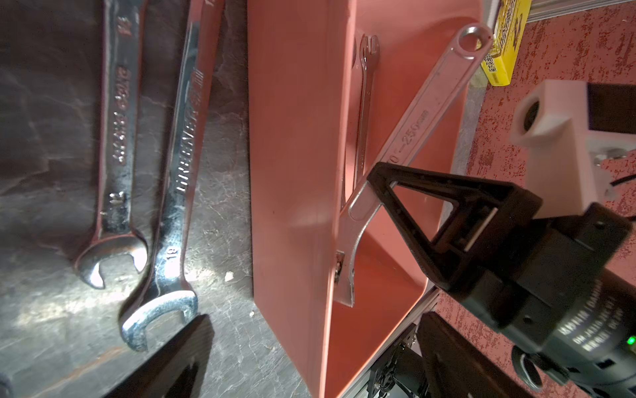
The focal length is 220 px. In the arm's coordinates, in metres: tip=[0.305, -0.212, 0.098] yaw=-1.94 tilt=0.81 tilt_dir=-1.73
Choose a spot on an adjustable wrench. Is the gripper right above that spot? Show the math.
Adjustable wrench: pixel (455, 67)
Where the gripper would land: (224, 246)
Offset right in the picture ≈ 0.130 m
Offset up in the picture ≈ 0.108 m
Picture right, in the arm's axes = (cos(yaw), sin(yaw)) = (cos(-1.94), sin(-1.94)) = (-0.361, -0.933)
Picture up, in the arm's axes = (-sin(yaw), cos(yaw)) = (0.933, -0.361)
Move = offset right × picture right + offset up × picture up = 0.130 × (-0.361, -0.933) + 0.108 × (0.933, -0.361) = (0.054, -0.160) m
New position = tip + move = (0.305, -0.212) + (0.054, -0.160) = (0.359, -0.372) m
Distance to move = √(0.054² + (-0.160)²) = 0.169 m
Lined up (within 0.02 m)? 0.169 ≥ 0.02, so no
